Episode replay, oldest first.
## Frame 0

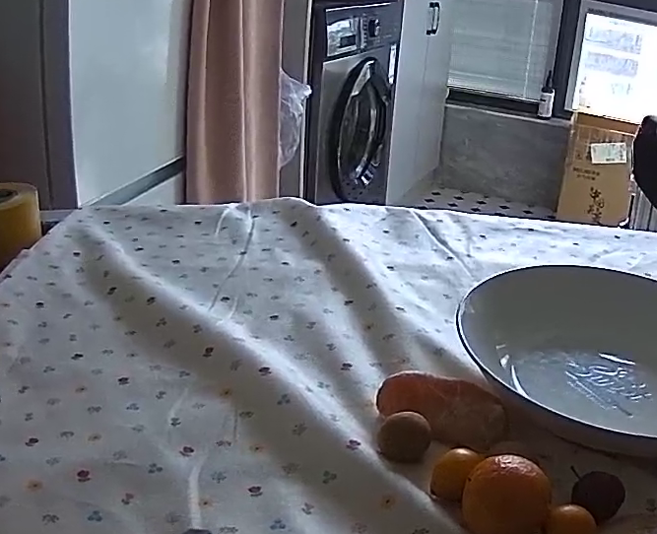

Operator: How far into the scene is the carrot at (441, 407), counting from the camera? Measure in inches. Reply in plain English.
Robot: The camera is 15.2 in from the carrot at (441, 407).
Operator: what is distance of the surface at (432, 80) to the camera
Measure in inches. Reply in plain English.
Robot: About 107.5 in.
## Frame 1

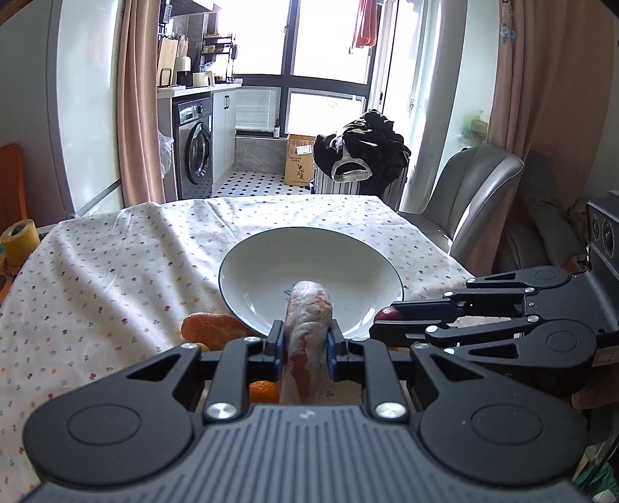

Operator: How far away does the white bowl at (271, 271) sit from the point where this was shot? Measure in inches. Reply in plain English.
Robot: About 14.1 in.
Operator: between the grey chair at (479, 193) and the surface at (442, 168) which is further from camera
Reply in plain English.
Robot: Probably the surface at (442, 168).
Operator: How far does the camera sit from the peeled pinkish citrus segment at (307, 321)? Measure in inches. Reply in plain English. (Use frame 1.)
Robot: Roughly 5.2 in.
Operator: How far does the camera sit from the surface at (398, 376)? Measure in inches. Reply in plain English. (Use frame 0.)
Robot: Approximately 15.9 in.
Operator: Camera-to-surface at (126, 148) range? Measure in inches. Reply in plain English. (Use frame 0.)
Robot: Roughly 47.9 in from the viewpoint.
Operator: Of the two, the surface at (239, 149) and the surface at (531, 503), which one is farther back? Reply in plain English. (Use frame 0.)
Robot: The more distant is the surface at (239, 149).
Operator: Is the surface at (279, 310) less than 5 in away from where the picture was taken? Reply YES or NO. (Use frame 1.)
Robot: NO
